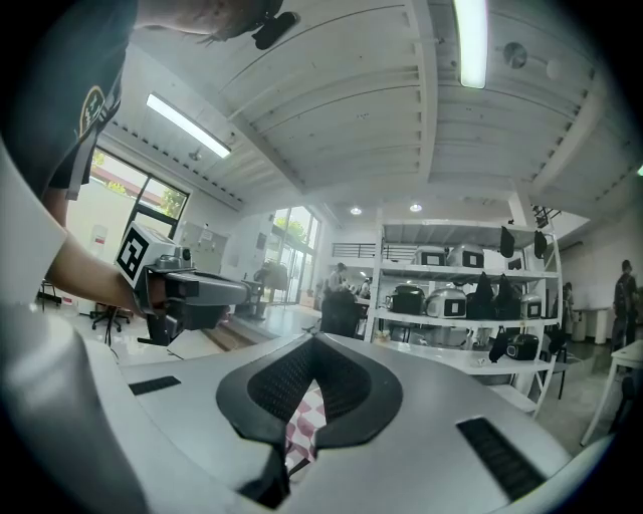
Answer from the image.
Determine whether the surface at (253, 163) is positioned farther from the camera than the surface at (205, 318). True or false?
true
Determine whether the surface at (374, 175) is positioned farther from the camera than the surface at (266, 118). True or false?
true
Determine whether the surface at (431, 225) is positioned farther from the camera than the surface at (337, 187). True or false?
false
